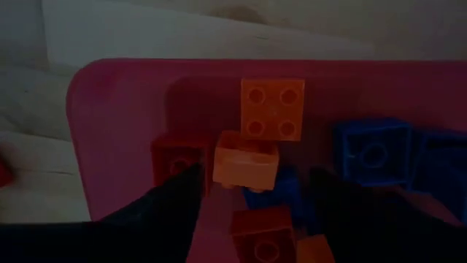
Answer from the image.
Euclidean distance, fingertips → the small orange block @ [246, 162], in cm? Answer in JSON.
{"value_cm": 0.9}
